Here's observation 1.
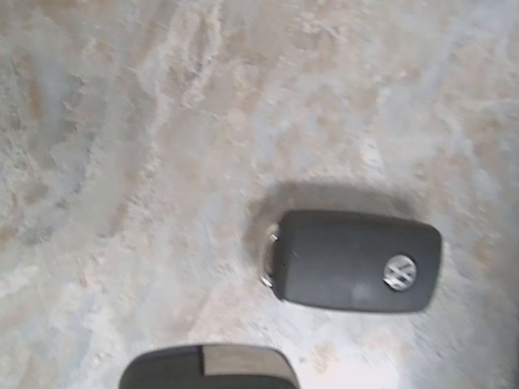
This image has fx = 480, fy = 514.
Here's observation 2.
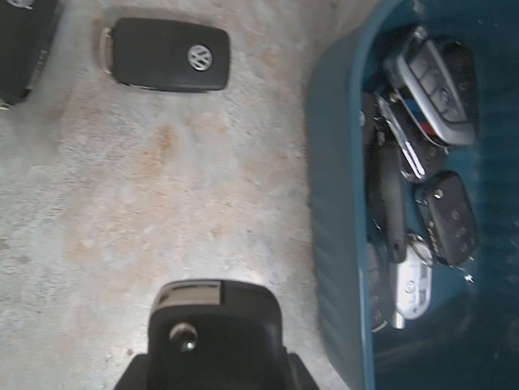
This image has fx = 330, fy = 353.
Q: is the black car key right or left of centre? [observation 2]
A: Left
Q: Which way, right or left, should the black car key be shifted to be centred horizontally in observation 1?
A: Left
